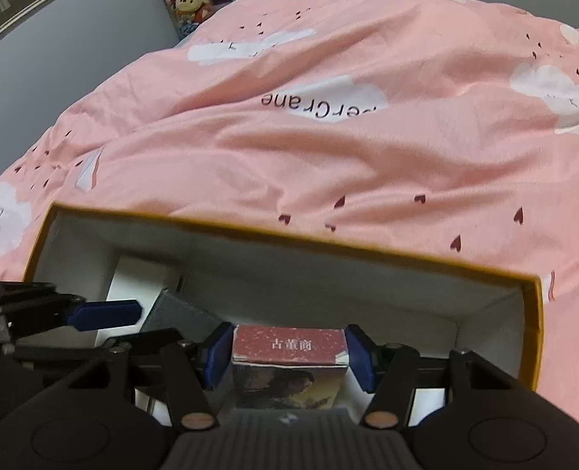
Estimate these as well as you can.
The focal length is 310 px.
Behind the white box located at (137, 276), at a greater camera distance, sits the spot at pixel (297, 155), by 5.6 centimeters.
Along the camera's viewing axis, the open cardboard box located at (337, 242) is 12.7 centimeters out.
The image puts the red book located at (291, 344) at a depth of 12.3 centimeters.
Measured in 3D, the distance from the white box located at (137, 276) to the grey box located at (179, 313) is 6.9 centimeters.
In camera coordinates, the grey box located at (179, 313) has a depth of 19.3 centimeters.
